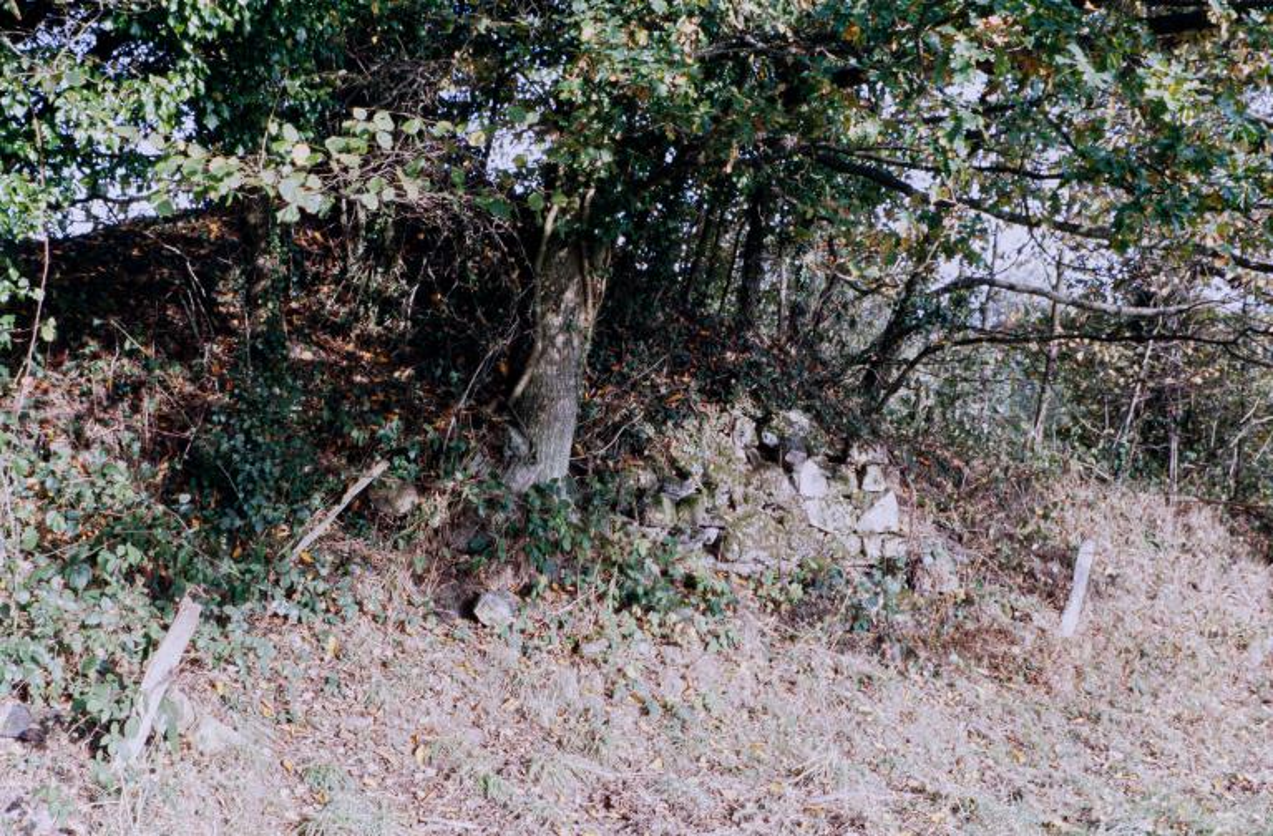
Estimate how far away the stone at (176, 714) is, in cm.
510.9
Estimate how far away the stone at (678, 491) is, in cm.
886.7
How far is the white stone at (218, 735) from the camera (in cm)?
521.5
